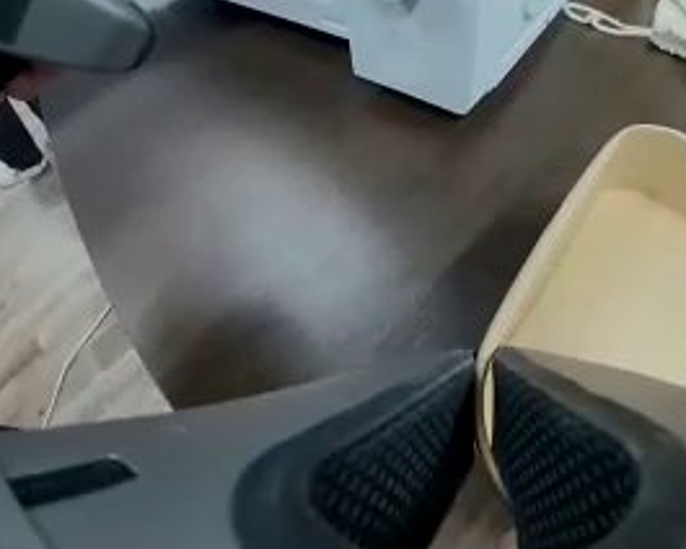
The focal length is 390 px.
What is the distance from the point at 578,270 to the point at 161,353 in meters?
0.194

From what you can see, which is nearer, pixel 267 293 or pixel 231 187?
pixel 267 293

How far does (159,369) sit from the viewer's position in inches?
7.80

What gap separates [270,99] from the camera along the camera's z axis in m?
0.281

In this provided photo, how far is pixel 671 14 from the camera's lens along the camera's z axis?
0.258 m

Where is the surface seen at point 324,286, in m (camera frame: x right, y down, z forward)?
(-0.009, 0.006, 0.203)

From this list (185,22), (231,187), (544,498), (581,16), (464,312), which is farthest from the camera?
(185,22)

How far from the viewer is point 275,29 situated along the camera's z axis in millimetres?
334

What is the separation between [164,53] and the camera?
0.344 metres

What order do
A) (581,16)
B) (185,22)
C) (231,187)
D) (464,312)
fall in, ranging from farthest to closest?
(185,22) > (581,16) > (231,187) > (464,312)

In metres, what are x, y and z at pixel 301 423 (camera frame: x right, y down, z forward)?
(-0.009, 0.029, 0.083)

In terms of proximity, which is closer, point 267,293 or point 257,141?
point 267,293

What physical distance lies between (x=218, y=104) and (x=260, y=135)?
0.056 m

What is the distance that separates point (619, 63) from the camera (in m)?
0.250

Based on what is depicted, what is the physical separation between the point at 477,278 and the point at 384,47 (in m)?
0.154

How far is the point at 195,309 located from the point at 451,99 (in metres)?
0.185

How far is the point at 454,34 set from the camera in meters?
0.178

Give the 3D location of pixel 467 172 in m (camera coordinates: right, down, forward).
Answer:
(0.072, -0.059, 0.220)

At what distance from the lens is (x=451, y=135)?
235 mm

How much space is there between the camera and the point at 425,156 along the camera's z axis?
23.1cm

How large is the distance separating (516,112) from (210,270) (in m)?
0.217

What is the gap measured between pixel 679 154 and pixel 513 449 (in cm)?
14.0

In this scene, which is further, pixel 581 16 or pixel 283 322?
pixel 581 16
